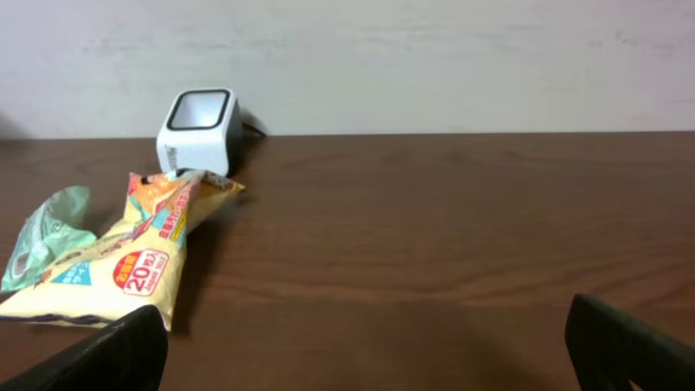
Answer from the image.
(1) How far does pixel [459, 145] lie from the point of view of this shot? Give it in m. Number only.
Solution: 0.56
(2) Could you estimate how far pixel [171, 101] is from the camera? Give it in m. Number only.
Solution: 0.61
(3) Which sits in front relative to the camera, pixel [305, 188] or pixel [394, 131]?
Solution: pixel [305, 188]
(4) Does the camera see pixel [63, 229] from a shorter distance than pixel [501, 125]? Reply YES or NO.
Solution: YES
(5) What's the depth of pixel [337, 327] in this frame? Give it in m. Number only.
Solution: 0.30
